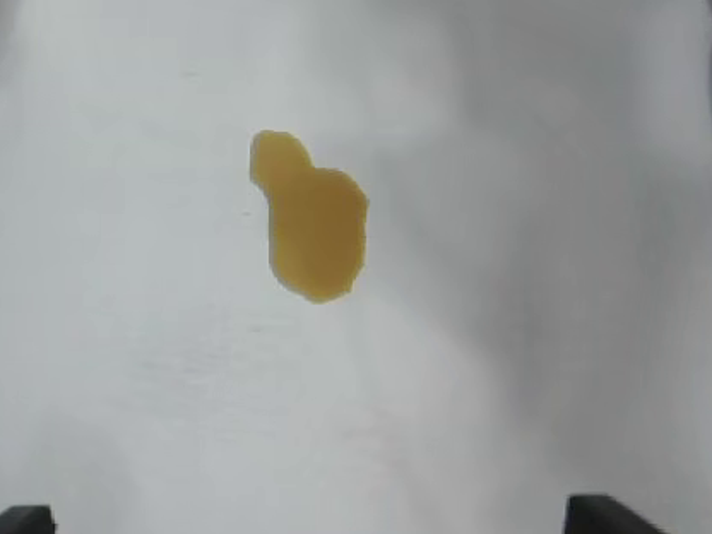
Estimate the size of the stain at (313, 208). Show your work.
Real size ≈ 6.6 cm
Edge pixels: (298, 141), (334, 297)
Size in the image = √((334 - 298)² + (297 - 141)²) = 160 px
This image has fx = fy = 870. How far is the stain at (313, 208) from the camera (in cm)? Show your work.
Depth = focal length · real size / size in the image = 870 · 6.6 / 160 = 35.9 cm
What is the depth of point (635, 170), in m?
0.27
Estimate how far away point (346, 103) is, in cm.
34.2
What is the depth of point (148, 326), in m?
0.44
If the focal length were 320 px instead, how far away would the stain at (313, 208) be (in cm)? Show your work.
Depth = focal length · real size / size in the image = 320 · 6.6 / 160 = 13.2 cm
